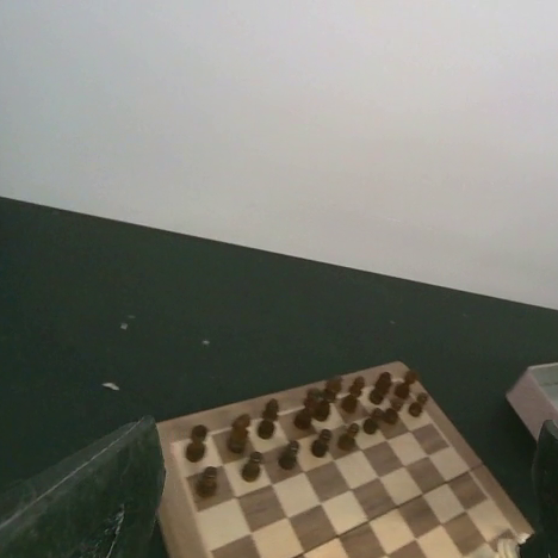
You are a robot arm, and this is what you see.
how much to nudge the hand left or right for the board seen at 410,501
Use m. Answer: Right 0.051 m
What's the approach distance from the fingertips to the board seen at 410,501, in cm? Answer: 21.5 cm
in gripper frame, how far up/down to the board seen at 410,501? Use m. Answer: Down 0.271 m
